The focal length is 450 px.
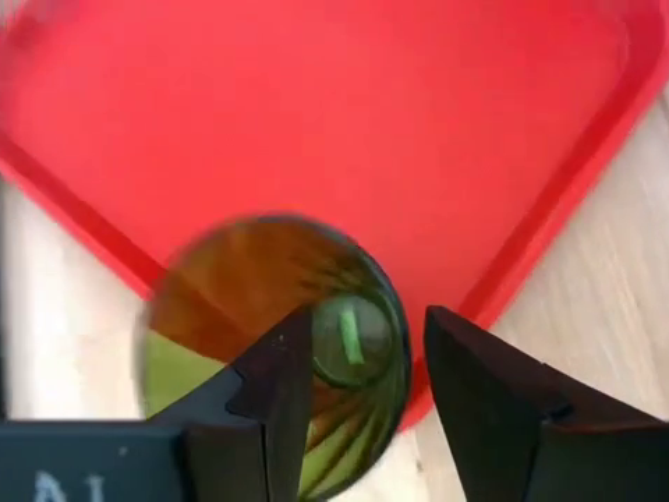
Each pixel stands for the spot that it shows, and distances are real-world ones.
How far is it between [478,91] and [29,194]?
0.34 meters

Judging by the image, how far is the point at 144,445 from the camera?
0.04m

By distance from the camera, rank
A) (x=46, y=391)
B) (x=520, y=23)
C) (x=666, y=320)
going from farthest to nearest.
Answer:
(x=46, y=391) > (x=520, y=23) > (x=666, y=320)

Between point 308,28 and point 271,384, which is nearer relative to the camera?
point 271,384

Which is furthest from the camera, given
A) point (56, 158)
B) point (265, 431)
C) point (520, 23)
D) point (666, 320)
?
point (56, 158)

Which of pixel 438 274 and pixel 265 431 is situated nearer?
pixel 265 431

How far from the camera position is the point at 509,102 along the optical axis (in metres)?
0.29

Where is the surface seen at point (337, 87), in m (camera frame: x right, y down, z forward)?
(0.002, -0.116, 0.320)

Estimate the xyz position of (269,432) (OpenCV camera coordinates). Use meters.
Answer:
(-0.009, 0.026, 0.063)

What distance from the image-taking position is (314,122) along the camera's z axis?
320 mm

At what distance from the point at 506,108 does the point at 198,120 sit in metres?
0.22

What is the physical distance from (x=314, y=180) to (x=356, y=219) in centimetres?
4.1

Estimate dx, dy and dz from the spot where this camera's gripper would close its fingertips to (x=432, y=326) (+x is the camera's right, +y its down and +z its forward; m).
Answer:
(0.013, -0.004, -0.011)

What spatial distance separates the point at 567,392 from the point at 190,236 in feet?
0.98

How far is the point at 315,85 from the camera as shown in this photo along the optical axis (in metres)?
0.32

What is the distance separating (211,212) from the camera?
12.83 inches

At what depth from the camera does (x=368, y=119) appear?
1.023 ft

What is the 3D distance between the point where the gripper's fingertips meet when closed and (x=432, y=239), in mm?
191

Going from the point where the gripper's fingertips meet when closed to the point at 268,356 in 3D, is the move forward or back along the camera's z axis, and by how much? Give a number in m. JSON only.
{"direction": "back", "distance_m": 0.031}

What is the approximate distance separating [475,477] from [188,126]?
1.065 feet

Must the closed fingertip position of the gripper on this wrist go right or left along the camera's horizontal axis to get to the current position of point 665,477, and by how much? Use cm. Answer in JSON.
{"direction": "right", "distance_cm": 2.0}

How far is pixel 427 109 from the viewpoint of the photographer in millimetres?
304

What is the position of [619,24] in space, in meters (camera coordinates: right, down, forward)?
(0.179, -0.142, 0.285)

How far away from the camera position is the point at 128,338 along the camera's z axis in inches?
12.76

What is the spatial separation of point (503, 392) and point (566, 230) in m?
0.24

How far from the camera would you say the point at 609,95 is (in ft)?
0.92
